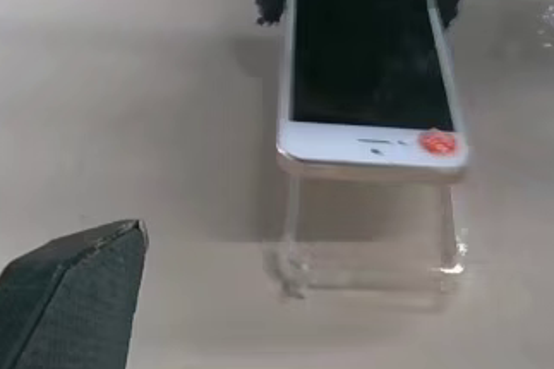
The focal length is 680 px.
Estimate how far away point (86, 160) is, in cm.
24.7
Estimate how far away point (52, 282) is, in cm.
7.2
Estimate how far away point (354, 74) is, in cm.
21.8
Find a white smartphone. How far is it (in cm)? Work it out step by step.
Location: (369, 98)
Edges: (284, 62), (449, 75)
Size in the image = √((449 − 284)² + (75 − 62)²) = 166 px
Real size ≈ 5.4 cm
Distance from the camera = focal length × real size / size in the image = 680 × 5.4 / 166 = 22.1 cm
